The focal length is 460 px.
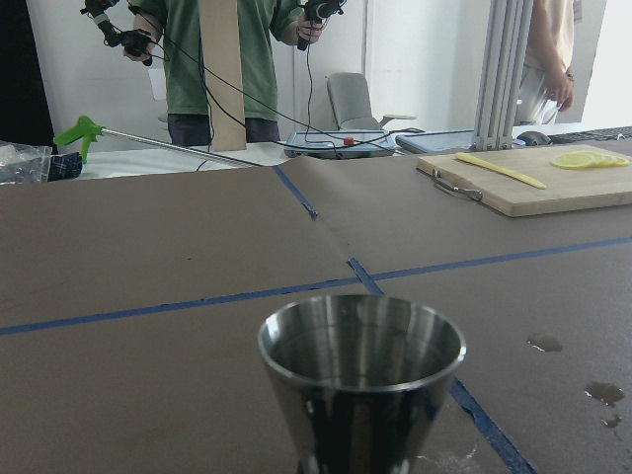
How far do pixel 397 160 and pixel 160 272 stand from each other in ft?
1.575

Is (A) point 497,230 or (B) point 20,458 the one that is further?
(A) point 497,230

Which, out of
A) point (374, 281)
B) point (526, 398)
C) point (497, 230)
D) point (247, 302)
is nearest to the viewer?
point (526, 398)

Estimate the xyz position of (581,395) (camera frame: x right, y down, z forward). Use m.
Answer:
(0.152, 0.089, 0.262)

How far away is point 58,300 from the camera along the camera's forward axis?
1.191 feet

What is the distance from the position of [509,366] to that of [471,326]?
4.6cm

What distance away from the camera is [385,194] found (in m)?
0.607

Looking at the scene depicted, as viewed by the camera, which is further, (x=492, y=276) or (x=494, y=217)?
(x=494, y=217)

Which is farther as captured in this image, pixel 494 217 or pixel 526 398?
pixel 494 217

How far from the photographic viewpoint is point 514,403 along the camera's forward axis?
0.258 m

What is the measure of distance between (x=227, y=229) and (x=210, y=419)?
272 mm

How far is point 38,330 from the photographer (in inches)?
12.84

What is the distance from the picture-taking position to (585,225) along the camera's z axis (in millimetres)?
499

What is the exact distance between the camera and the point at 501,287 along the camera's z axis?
37.7 centimetres

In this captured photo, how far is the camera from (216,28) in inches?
46.43

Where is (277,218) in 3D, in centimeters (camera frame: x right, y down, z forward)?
(-4.4, -2.4, 52.6)

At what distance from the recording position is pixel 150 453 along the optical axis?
0.749 feet

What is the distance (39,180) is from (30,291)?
63.5 centimetres

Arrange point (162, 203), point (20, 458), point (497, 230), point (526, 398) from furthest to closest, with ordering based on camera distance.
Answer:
point (162, 203), point (497, 230), point (526, 398), point (20, 458)

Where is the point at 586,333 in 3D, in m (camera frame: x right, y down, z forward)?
(0.187, 0.065, 0.318)

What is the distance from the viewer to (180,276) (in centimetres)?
39.8

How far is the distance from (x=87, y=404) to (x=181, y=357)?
0.059 metres

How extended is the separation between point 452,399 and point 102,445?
0.619 ft
